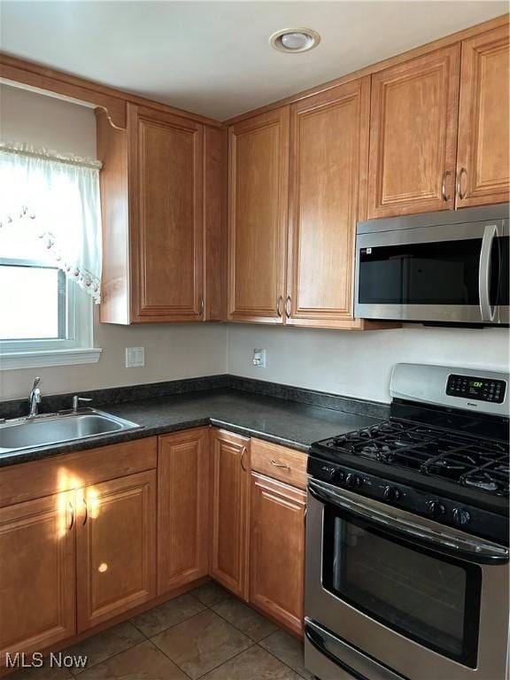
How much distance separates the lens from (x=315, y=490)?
6.39ft

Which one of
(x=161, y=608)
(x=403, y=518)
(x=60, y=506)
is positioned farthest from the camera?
(x=161, y=608)

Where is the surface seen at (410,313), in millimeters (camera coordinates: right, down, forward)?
(599, -101, 1988)

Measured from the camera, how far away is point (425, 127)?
6.40 feet

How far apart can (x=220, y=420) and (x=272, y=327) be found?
31.0 inches

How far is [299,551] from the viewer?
6.82 feet

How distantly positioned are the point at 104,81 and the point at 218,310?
1.23 m

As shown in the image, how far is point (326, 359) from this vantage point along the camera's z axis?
2.69 meters

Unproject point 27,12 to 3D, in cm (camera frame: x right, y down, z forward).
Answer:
(-77, -110, 174)

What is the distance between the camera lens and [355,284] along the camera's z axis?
7.22 feet

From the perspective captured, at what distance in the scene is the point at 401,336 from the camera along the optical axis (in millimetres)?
2367

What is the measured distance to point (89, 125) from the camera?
8.48 ft

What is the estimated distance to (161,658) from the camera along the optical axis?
2.10 m

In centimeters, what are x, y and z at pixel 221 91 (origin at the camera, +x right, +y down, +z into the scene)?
(-15, -116, 240)

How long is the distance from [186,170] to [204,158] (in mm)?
134

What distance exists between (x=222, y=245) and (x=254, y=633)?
1.91 m

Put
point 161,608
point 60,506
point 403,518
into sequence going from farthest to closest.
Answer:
point 161,608 → point 60,506 → point 403,518

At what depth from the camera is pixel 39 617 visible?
197 centimetres

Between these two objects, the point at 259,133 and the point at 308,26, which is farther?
the point at 259,133

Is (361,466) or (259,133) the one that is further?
(259,133)

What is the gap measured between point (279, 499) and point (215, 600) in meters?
0.73

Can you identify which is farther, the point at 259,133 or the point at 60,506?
the point at 259,133

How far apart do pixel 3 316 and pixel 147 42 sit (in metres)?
1.37
